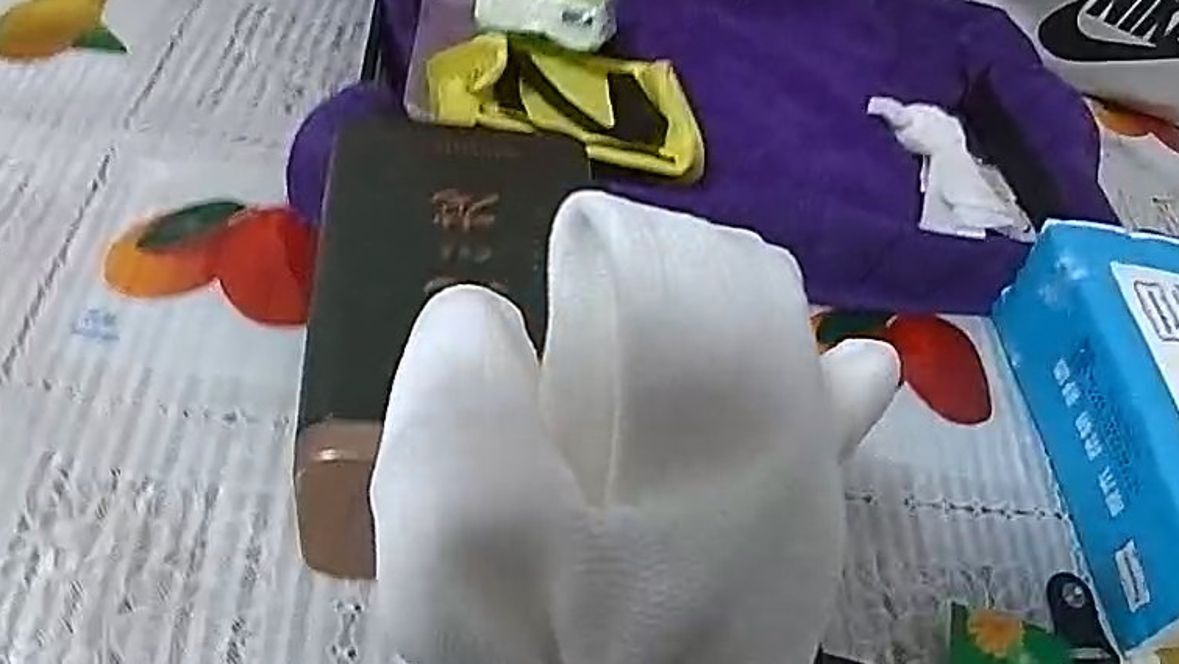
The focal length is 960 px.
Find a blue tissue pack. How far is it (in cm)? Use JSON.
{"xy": [1165, 428], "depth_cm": 28.7}
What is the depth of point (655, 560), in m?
0.090
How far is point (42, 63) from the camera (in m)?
0.343
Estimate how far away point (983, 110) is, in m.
0.466
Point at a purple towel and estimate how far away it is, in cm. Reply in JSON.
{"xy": [814, 132], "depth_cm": 43.0}
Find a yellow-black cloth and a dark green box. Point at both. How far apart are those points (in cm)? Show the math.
Yellow-black cloth: pixel (566, 99), depth: about 37.2 cm
Dark green box: pixel (388, 258), depth: about 24.3 cm
Gap across the image: about 8.3 cm
Depth gap = 37.2 - 24.3 = 12.9 cm
Straight-line distance = sqrt(gap across the image^2 + depth gap^2) = sqrt(8.3^2 + 12.9^2) = 15.3 cm
